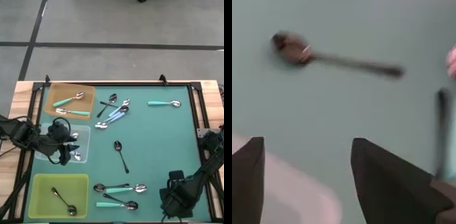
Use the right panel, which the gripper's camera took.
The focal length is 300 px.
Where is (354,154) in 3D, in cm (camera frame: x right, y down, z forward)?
(0.3, 1.4, 10.7)

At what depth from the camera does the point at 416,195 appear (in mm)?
70

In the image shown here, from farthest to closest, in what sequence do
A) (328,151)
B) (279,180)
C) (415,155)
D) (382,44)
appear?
(382,44), (415,155), (328,151), (279,180)

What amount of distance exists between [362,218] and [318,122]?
0.339 ft

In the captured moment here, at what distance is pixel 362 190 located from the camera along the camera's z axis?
9.8 centimetres

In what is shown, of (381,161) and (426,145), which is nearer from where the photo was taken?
(381,161)

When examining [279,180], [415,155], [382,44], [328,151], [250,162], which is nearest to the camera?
[250,162]

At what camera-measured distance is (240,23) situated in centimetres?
34.0

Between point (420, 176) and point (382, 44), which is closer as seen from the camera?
point (420, 176)

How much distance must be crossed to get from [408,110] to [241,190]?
323mm

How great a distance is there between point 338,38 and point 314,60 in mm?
51

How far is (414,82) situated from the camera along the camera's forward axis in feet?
1.295

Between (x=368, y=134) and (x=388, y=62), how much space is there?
10.6cm

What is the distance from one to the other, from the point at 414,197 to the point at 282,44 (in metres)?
0.285

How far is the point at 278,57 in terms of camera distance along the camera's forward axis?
0.339 m

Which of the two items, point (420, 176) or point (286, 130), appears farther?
point (286, 130)

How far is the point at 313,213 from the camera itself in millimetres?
284

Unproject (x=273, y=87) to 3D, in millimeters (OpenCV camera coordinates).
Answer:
(-77, -27, 321)

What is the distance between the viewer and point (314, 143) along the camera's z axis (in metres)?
0.313

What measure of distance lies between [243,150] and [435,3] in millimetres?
452

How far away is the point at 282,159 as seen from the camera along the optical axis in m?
0.294

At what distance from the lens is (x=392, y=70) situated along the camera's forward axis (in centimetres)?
39.1

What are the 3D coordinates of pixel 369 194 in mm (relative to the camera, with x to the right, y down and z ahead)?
(7, 25, 94)
